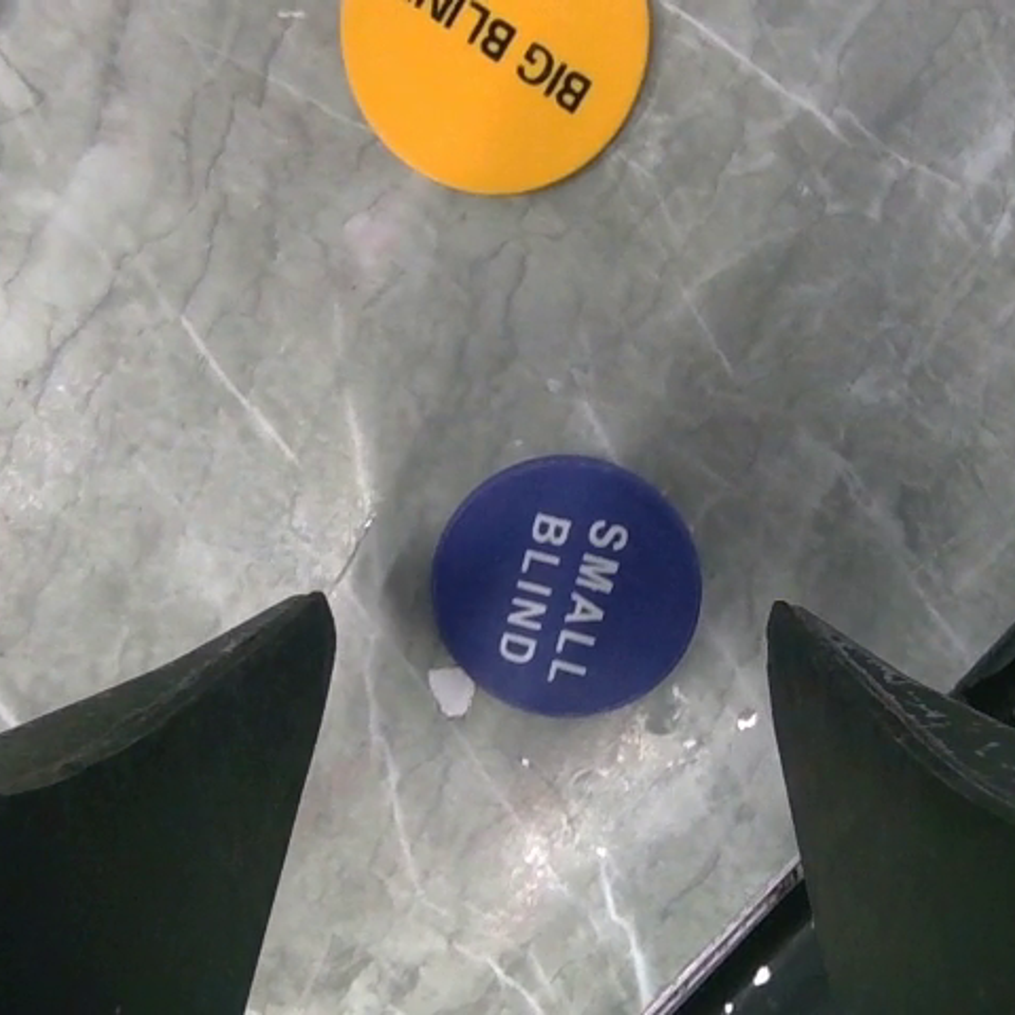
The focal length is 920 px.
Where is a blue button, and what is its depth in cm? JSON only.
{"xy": [563, 576], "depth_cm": 16.0}
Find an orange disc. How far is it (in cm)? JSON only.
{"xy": [495, 83], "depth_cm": 14.2}
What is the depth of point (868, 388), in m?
0.155
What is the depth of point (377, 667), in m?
0.169
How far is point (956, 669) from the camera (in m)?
0.166
